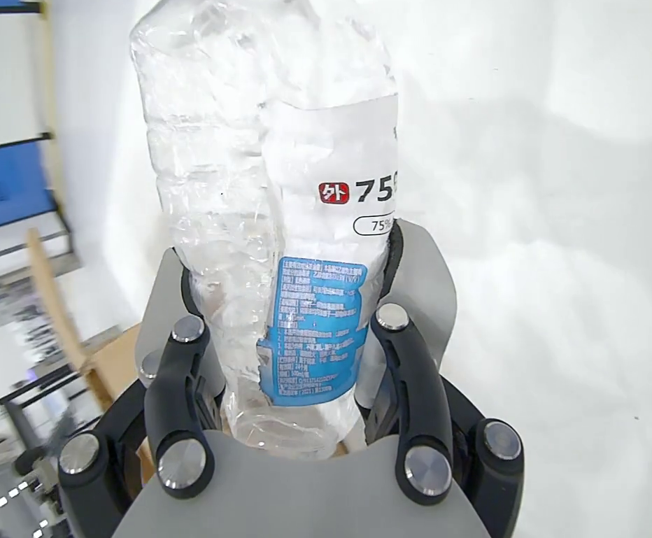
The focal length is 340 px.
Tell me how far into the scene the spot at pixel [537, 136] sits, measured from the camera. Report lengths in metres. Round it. The spot at pixel [537, 136] sits 0.15 m from the camera.
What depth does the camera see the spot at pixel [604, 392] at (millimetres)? The camera is separated from the spot at pixel [604, 392] by 179 mm.
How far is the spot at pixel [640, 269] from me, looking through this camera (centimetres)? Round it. In camera coordinates, the spot at pixel [640, 269] has a depth of 14 cm.
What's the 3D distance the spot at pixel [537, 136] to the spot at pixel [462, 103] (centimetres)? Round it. The distance separating the spot at pixel [537, 136] and the spot at pixel [462, 103] is roughly 4 cm.
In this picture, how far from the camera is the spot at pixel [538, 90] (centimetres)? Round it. From the lens, the spot at pixel [538, 90] is about 14 cm away.
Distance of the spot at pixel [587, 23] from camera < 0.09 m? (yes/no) no
